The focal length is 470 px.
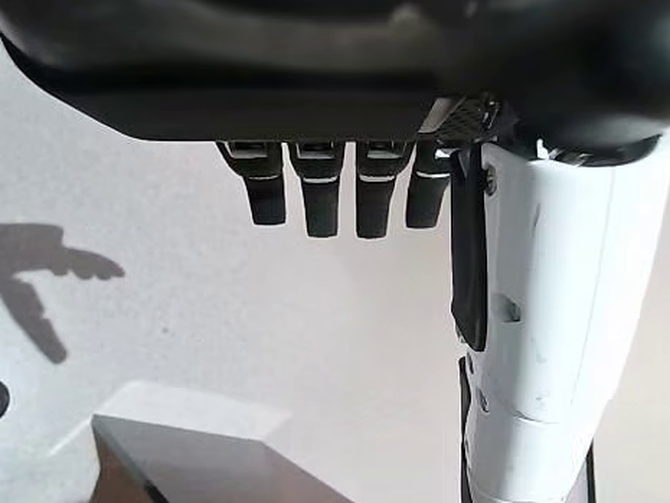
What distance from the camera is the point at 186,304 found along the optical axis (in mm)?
666

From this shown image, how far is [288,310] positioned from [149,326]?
0.236m

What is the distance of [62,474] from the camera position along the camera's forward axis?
1.747ft

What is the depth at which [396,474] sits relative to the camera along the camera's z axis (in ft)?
2.974

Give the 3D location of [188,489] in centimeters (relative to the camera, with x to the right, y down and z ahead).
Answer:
(-12.8, 20.7, 40.6)

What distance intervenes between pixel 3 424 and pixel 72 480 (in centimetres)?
10.0

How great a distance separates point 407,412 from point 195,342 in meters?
0.499

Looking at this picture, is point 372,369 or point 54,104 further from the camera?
point 372,369

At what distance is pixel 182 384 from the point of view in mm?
642

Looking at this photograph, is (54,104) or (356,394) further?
(356,394)

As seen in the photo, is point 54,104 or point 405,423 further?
point 405,423

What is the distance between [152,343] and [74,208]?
0.194 m

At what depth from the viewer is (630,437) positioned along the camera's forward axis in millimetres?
1431

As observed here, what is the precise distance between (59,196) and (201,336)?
0.824ft

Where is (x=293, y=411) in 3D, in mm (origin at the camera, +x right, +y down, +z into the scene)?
(-69, 264, 766)

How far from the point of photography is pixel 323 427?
80.5cm

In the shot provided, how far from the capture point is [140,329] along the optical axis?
2.021ft

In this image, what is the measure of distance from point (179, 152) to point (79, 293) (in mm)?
243

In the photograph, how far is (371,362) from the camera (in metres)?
0.910

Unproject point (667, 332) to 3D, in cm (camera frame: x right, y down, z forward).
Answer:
(102.6, 25.0, 140.6)

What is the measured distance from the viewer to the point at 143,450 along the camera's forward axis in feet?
1.579
